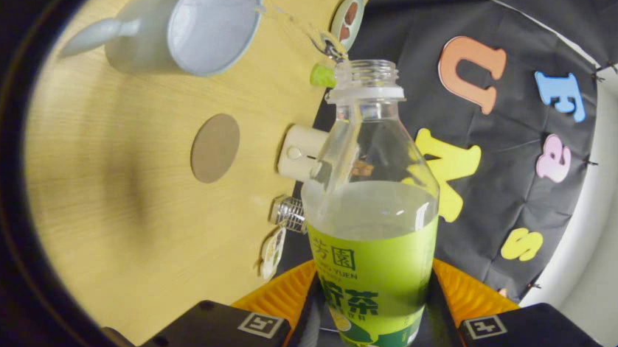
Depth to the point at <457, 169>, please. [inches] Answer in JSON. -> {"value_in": 29.6}
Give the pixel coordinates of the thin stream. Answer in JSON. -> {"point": [292, 24]}
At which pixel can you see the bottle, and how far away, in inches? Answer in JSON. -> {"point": [372, 219], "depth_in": 3.4}
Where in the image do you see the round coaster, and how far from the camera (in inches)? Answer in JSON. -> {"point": [214, 147], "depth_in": 15.2}
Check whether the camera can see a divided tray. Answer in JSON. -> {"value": false}
